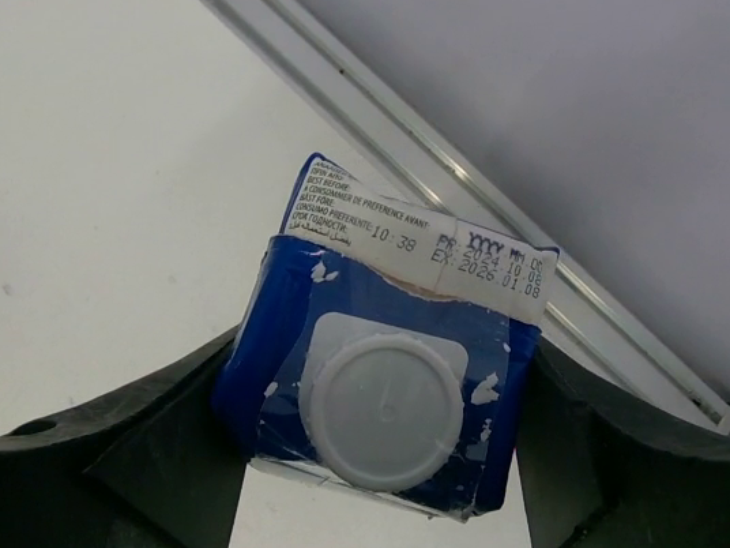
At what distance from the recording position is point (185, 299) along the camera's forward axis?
1.080ft

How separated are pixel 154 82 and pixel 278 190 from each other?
0.354 feet

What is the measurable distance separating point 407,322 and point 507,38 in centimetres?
25.6

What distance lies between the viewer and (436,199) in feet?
1.24

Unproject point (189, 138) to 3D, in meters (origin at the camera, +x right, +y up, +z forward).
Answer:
(-0.112, 0.087, 0.351)

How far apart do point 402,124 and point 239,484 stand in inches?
13.31

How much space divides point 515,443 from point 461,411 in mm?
26

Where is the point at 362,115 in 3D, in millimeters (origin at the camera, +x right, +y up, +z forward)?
(-1, 114, 384)

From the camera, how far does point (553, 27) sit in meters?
0.28

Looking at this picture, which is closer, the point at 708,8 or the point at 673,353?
the point at 708,8

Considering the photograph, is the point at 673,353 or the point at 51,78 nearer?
the point at 51,78

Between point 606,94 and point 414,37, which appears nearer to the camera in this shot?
point 606,94

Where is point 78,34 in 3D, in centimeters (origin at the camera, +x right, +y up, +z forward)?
(-18.6, 15.6, 35.7)

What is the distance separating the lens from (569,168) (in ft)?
1.14

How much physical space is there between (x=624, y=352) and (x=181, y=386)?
34.9cm

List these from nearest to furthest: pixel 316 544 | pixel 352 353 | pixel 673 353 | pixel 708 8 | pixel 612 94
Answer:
pixel 352 353
pixel 708 8
pixel 612 94
pixel 316 544
pixel 673 353

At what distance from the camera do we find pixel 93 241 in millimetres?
330

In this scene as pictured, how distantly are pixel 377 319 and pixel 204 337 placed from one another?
0.781 ft

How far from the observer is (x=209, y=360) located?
10.9 cm

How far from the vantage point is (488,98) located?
35.6cm

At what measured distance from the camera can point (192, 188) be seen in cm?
34.4

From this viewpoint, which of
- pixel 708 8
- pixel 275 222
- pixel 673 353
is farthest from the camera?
pixel 673 353

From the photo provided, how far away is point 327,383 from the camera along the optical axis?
98 millimetres
